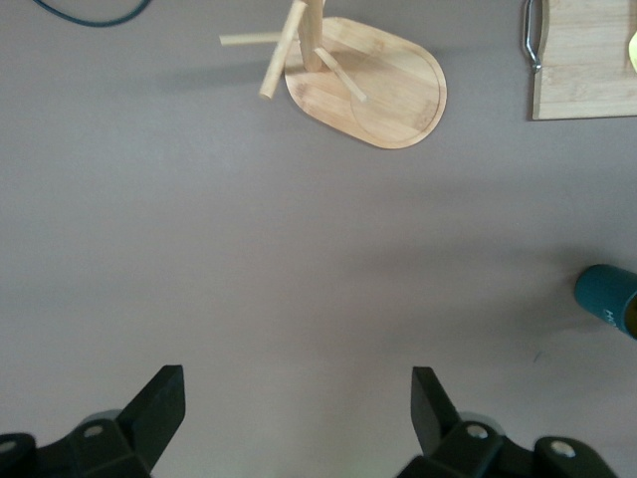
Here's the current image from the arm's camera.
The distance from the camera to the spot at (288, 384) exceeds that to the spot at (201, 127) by 84 mm.
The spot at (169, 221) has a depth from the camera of 552 mm.
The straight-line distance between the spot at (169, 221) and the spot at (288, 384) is 309 mm.
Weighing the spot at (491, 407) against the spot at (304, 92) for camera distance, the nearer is the spot at (304, 92).
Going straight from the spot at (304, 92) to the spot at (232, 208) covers 187 mm.
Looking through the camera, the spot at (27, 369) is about 597 mm away.
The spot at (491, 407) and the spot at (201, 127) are 619 mm apart.
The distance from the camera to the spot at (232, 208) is 550 mm.
